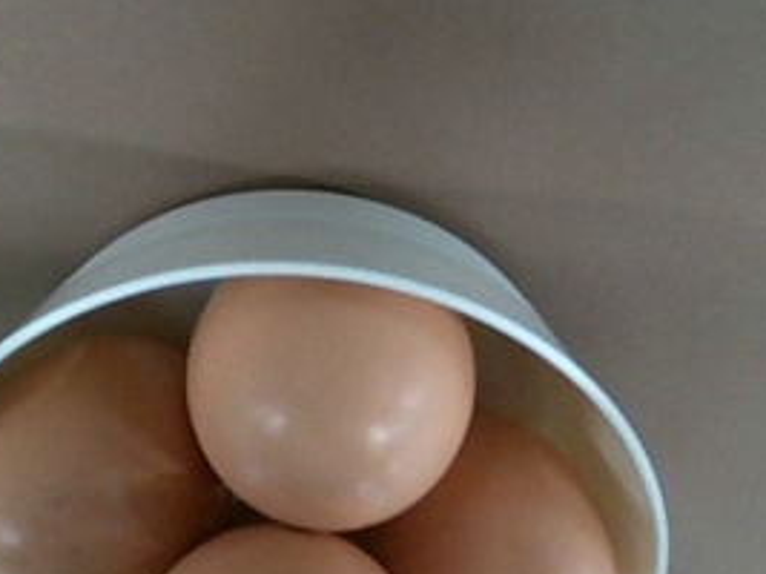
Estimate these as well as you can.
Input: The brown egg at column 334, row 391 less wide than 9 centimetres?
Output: Yes.
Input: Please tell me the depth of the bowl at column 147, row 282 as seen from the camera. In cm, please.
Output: Roughly 14.7 centimetres.
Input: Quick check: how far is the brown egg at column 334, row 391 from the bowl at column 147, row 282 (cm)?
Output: Roughly 2.9 centimetres.
